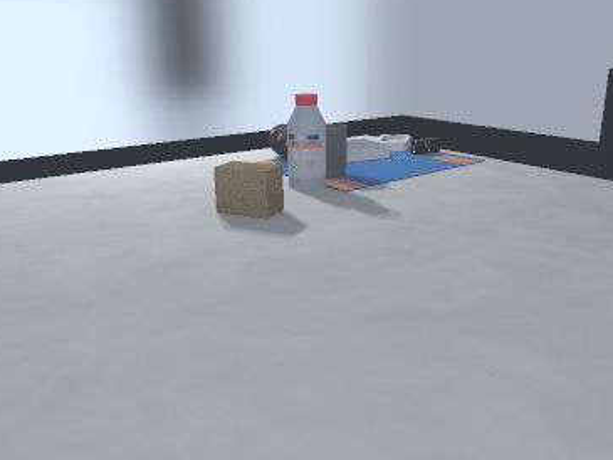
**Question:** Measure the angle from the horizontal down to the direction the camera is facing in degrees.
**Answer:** Approx. 18°

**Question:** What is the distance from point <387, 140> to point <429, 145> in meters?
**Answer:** Approx. 0.116 m

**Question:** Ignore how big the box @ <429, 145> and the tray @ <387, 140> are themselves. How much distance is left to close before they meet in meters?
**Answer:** Approx. 0.031 m

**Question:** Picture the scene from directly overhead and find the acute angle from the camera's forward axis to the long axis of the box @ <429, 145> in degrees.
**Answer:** Approx. 57°

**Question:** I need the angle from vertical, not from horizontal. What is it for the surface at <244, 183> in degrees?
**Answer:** Approx. 0°

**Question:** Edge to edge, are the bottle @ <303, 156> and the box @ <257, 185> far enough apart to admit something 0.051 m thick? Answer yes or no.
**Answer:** Yes

